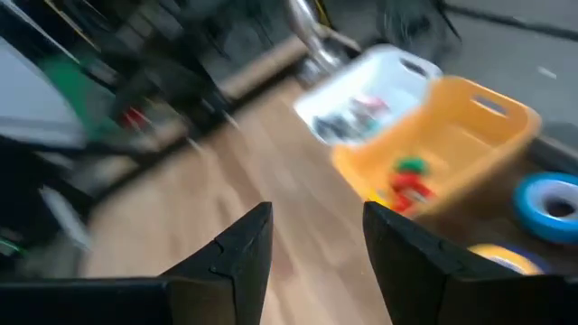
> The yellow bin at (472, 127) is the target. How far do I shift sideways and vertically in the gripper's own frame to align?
Right by 233 millimeters, down by 40 millimeters.
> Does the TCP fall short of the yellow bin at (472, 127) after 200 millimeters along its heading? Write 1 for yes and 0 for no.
1
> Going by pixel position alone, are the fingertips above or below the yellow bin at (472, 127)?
Below.
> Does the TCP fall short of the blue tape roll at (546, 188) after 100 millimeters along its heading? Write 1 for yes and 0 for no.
1
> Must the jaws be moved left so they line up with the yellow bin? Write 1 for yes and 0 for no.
0
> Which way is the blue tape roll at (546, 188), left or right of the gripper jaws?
Right.
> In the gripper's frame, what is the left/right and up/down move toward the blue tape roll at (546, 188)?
Right by 235 millimeters, down by 68 millimeters.
